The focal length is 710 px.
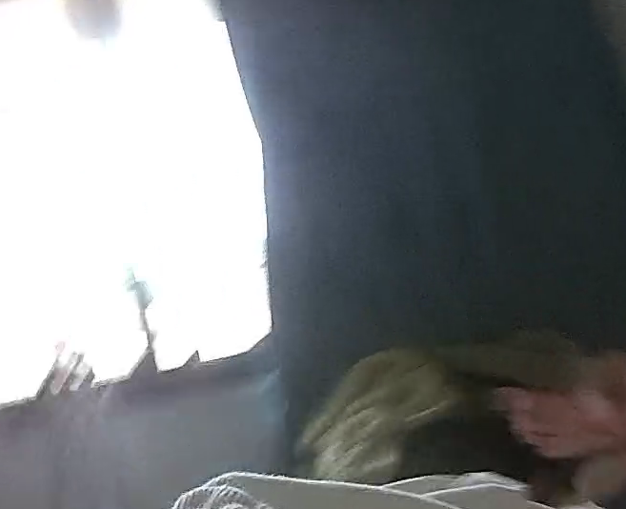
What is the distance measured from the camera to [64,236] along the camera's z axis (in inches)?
78.77

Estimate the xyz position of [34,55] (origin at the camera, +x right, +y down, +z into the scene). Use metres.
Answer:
(-0.849, -0.656, 2.099)

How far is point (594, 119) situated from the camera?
2.203 metres

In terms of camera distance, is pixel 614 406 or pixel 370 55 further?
pixel 370 55

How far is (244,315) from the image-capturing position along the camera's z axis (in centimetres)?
203.2

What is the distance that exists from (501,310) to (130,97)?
1.260m

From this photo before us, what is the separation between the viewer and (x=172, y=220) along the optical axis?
2.064m

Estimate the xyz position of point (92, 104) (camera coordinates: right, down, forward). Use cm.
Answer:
(-65.4, -47.3, 209.6)

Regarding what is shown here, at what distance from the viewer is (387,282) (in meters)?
1.914

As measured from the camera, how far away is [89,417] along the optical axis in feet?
5.589

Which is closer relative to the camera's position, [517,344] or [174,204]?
[517,344]

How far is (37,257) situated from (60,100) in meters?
0.503

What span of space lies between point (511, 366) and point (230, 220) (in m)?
0.900

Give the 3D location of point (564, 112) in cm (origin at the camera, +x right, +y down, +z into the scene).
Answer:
(81.8, -46.6, 218.3)

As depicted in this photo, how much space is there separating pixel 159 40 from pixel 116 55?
143 millimetres

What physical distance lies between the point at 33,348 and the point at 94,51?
37.41 inches

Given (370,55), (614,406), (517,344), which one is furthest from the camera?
(370,55)

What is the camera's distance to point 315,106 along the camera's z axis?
1.988 m

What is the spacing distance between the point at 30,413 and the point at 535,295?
57.18 inches

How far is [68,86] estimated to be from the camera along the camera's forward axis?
2.095 m

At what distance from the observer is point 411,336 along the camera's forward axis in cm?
189.5

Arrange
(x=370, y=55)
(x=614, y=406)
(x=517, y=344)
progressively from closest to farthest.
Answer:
(x=614, y=406) → (x=517, y=344) → (x=370, y=55)
